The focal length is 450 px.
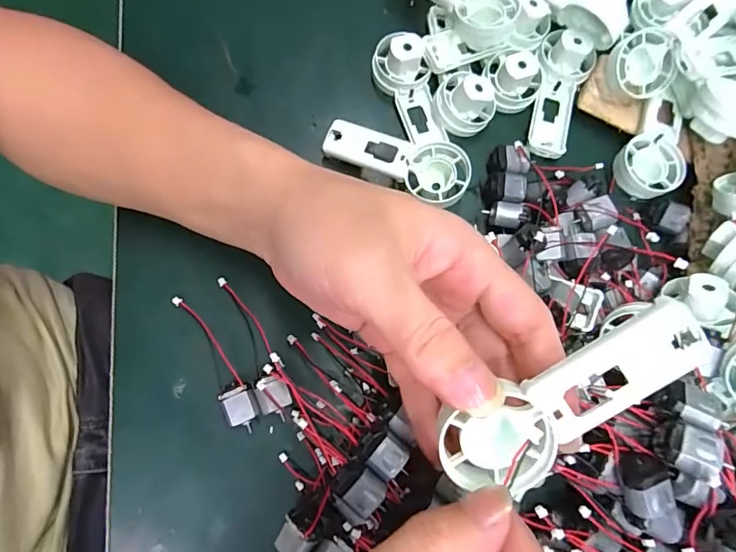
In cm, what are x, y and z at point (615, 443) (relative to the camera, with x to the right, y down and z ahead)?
(11.7, 7.9, 21.6)

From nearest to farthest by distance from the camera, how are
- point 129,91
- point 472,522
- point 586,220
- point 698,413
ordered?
point 472,522
point 698,413
point 129,91
point 586,220

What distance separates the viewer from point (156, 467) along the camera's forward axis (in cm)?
25.2

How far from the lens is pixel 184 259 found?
271 mm

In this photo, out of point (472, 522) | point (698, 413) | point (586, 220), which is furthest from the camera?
point (586, 220)

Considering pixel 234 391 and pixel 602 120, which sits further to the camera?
pixel 602 120

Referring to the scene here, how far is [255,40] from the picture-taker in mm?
334

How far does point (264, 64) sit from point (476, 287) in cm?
26.2

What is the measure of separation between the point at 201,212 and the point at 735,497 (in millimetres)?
271

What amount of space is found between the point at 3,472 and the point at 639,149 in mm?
484

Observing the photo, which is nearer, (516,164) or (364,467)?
(364,467)

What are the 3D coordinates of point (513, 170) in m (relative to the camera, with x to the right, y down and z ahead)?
(0.093, -0.067, 0.292)

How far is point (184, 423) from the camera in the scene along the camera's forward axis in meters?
0.259

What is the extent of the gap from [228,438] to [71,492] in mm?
197

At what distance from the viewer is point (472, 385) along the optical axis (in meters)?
0.148

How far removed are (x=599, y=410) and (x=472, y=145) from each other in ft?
0.686

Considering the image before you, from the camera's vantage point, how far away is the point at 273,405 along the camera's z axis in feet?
0.822

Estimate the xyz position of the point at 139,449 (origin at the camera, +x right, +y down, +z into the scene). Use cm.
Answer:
(-12.8, 9.7, 25.2)

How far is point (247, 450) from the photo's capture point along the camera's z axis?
0.852 feet

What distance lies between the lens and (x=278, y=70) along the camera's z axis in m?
0.342

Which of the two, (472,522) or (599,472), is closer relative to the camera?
(472,522)

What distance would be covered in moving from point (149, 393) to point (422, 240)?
0.193 metres

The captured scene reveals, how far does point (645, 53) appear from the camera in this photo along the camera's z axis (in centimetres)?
29.2
